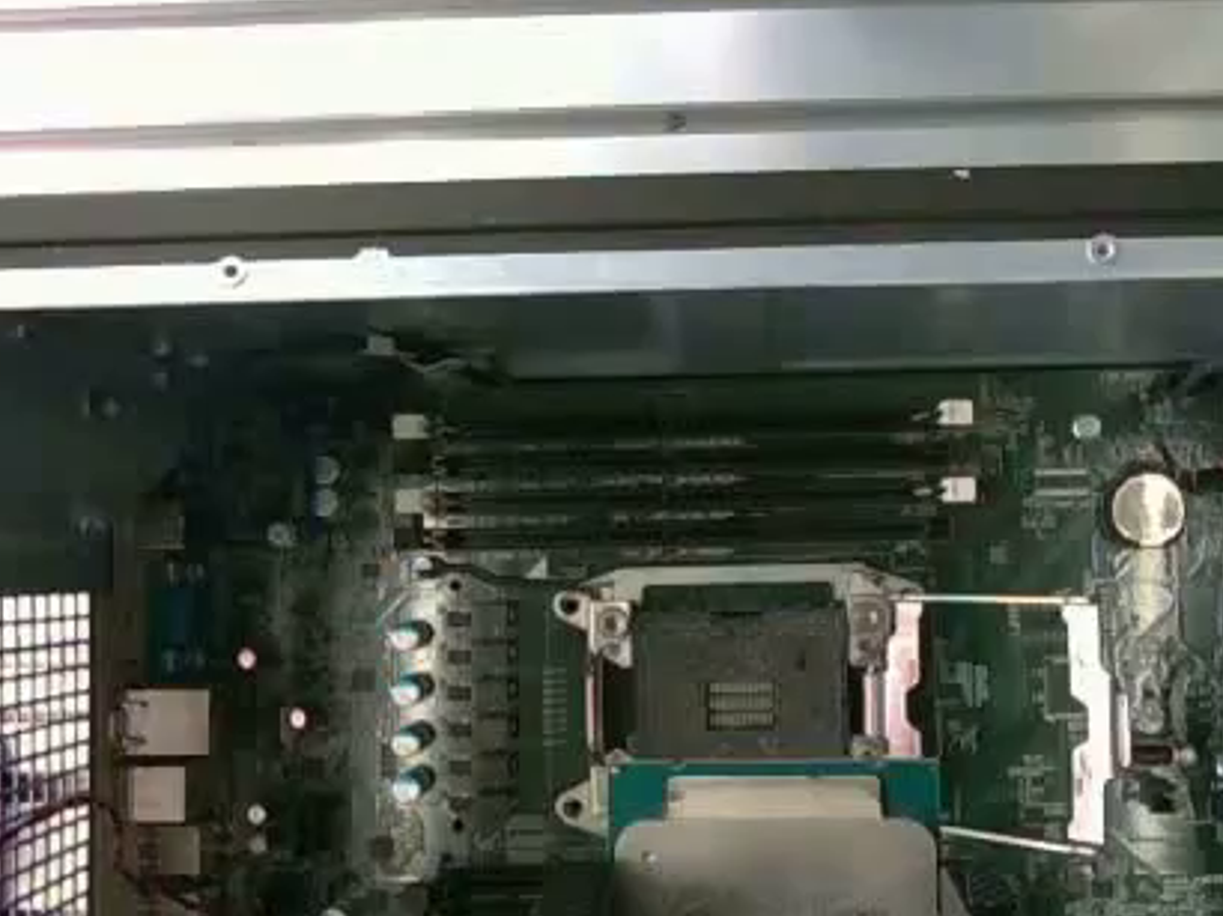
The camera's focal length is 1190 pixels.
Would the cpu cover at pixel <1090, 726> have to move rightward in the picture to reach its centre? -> no
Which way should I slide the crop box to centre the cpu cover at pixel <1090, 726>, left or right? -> right
